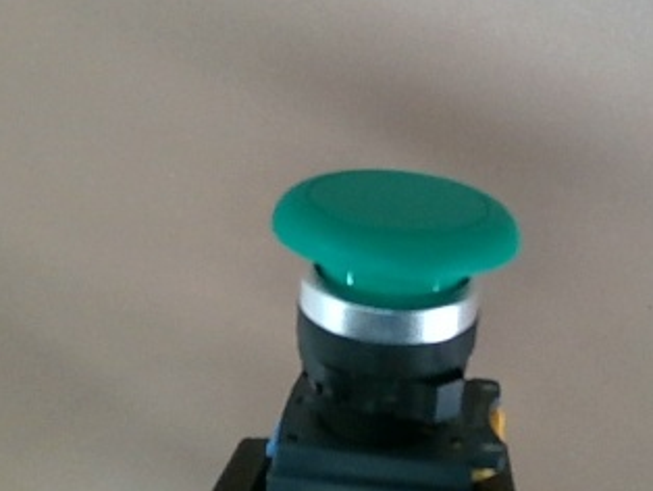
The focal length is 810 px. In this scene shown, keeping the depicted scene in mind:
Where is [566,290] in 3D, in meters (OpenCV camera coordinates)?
(0.127, 0.024, 0.415)

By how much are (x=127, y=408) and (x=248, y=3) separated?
24.7 cm

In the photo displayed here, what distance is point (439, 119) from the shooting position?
0.401m

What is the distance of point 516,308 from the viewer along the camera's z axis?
42.5 centimetres

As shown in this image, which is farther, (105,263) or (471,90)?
(105,263)

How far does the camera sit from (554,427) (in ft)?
1.452

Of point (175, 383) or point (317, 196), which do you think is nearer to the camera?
point (317, 196)

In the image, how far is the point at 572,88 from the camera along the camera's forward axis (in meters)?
0.382

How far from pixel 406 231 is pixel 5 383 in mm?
442

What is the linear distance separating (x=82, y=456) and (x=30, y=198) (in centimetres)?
16.2

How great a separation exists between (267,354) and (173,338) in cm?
5.4

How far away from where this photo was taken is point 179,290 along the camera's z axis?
1.518 feet

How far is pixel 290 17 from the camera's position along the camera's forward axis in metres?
0.400

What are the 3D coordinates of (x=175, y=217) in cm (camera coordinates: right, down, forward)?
(-8.0, -1.6, 44.9)

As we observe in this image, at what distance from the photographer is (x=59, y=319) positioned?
485mm

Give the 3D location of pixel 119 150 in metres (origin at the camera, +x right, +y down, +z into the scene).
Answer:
(-0.109, -0.051, 0.443)

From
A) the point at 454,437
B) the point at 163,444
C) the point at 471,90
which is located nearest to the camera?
the point at 454,437

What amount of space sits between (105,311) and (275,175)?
131 mm

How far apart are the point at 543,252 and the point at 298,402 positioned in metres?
0.298

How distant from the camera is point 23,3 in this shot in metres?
0.427

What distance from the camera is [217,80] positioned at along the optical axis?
1.374 feet

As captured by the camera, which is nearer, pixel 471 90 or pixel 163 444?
pixel 471 90

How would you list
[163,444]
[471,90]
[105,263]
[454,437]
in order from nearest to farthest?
1. [454,437]
2. [471,90]
3. [105,263]
4. [163,444]
